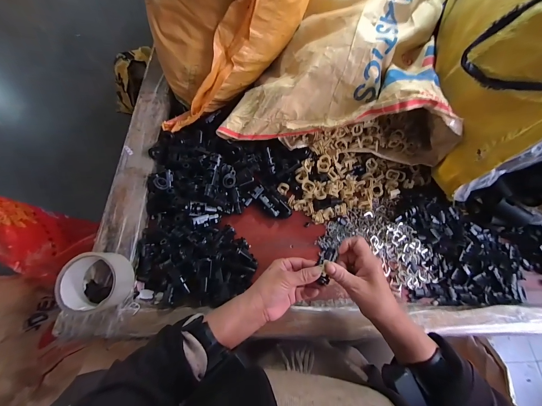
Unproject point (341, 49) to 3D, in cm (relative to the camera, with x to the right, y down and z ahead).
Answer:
(11.7, -25.4, 40.2)

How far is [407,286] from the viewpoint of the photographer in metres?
0.442

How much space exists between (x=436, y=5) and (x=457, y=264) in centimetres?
49.8

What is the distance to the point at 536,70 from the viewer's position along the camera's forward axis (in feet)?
1.070

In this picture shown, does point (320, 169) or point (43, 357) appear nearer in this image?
point (320, 169)

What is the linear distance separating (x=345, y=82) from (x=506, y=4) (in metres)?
0.237

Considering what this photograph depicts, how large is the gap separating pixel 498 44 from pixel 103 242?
2.269 feet

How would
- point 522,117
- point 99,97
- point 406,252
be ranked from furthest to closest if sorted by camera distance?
point 99,97
point 406,252
point 522,117

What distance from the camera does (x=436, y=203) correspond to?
19.33 inches

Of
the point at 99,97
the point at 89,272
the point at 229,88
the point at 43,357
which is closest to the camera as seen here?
the point at 89,272

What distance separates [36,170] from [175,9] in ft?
4.798

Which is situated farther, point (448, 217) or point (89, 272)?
point (448, 217)

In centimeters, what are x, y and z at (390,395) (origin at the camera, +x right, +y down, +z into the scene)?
(12.3, 19.8, 25.0)

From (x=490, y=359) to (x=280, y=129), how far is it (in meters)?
0.819

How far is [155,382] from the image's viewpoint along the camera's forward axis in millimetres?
270

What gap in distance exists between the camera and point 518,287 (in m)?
0.446

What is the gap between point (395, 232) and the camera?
1.541ft

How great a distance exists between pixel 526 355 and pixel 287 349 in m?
1.295

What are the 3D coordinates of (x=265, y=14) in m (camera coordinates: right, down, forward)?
(-0.009, -0.317, 0.408)

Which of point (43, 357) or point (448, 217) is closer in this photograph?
point (448, 217)

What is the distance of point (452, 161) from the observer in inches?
16.98

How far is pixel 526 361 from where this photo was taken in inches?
40.04

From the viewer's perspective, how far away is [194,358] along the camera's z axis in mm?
282
